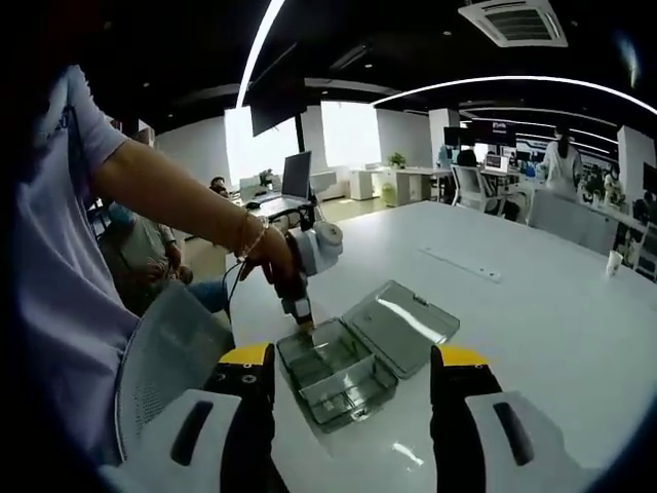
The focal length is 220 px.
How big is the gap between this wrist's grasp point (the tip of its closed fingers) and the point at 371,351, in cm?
18.2

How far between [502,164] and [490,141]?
347 mm

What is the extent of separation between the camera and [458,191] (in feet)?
7.299

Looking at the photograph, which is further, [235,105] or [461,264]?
[235,105]

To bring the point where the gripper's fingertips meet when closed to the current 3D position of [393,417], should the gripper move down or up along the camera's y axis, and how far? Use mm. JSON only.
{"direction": "down", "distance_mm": 168}

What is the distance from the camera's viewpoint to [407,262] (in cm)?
61.3

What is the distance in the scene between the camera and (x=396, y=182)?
158.18 inches

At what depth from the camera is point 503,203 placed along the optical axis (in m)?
1.916

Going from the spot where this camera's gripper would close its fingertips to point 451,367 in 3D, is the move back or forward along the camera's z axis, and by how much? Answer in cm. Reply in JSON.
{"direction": "back", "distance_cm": 4.9}

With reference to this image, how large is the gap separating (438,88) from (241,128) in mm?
4453

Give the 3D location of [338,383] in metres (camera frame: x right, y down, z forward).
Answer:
(-0.008, 0.182, 0.254)

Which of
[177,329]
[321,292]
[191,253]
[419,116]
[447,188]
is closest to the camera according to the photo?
[177,329]

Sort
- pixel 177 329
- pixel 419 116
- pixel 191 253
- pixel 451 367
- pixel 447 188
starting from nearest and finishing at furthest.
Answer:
pixel 451 367 → pixel 177 329 → pixel 191 253 → pixel 447 188 → pixel 419 116

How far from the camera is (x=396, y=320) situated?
330 mm

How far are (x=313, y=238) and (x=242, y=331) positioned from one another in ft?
0.873

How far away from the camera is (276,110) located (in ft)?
2.738

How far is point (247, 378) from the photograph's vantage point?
7.1cm

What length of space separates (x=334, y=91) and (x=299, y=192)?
453.6 centimetres

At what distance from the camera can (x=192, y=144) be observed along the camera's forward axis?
10.024ft

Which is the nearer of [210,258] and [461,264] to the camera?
[461,264]

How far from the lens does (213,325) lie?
1.175 feet

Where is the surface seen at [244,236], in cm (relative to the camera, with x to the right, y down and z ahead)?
(-12.3, -1.6, 25.0)

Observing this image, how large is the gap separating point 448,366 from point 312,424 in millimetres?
245

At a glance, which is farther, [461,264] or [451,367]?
[461,264]

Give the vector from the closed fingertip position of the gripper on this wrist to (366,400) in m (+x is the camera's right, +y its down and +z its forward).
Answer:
(0.021, 0.156, 0.122)

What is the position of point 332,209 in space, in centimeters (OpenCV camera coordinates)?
(-24.9, -84.2, 446.4)

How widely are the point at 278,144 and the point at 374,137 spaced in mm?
2435
